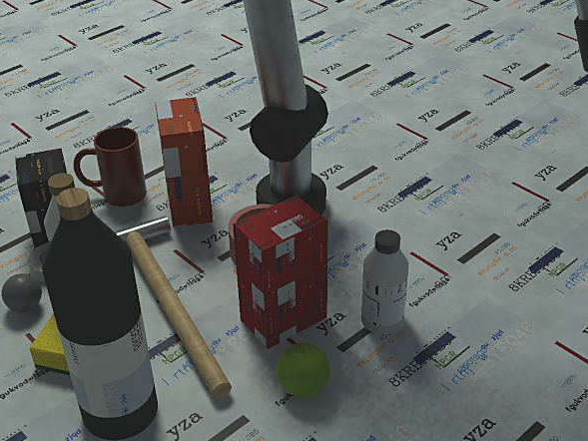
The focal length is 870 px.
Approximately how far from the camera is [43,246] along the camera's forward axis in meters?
1.208

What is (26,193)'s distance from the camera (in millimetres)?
1159

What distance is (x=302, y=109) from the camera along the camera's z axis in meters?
1.175

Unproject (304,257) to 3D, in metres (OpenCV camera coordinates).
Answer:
(0.013, 0.044, 1.026)

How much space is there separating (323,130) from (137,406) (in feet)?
2.169

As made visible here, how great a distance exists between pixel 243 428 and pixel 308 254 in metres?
0.215

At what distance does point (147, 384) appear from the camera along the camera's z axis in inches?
37.64

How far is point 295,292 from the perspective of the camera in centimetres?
105.0

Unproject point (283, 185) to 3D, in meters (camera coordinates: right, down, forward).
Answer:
(-0.016, -0.051, 1.242)

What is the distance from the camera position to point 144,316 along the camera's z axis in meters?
1.124

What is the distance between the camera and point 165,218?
1.242 meters

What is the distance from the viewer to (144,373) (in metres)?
0.942

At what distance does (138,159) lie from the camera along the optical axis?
1280mm

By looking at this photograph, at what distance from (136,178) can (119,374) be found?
44.5 centimetres

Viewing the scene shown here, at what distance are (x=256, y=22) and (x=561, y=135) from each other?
1.984 ft

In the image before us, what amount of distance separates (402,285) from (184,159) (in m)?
0.358

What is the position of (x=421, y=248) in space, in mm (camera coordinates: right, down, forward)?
(179, 40, 1219)
